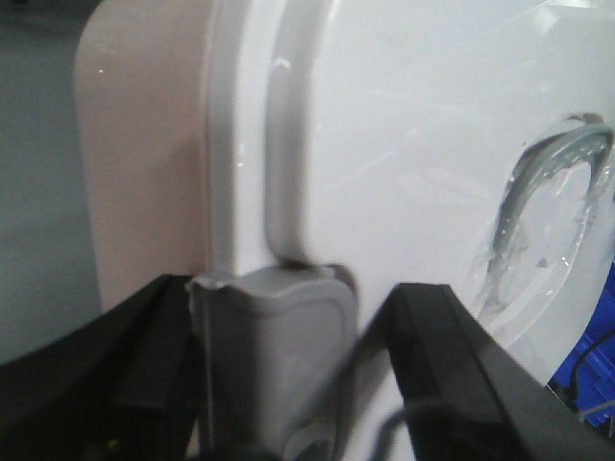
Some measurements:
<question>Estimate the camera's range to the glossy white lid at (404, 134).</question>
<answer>0.106 metres.</answer>
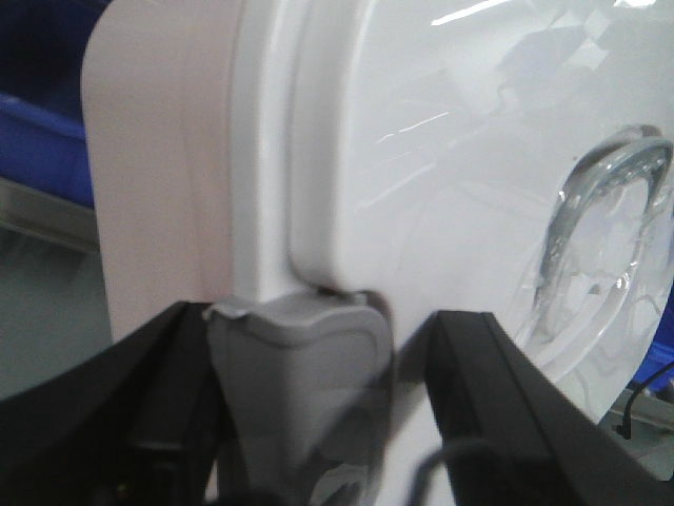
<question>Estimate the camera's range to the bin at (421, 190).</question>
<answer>0.107 metres.</answer>
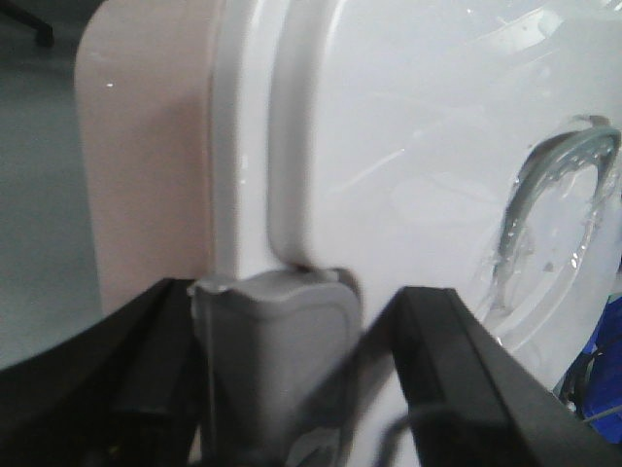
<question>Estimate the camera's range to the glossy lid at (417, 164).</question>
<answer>0.117 metres.</answer>
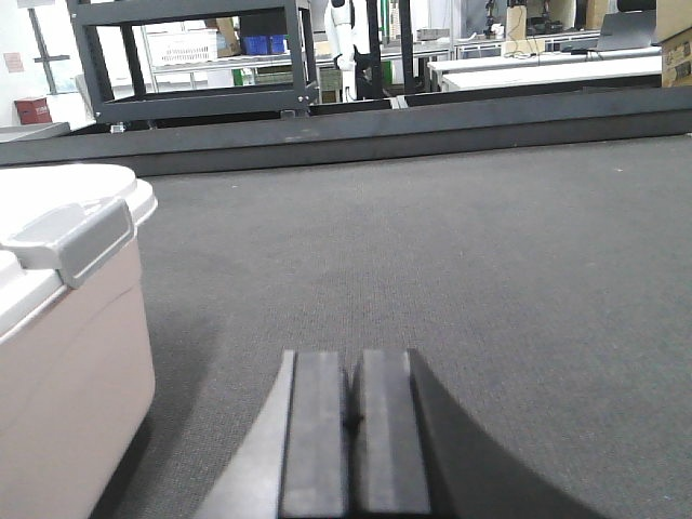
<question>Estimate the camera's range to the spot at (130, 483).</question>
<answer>0.301 metres.</answer>
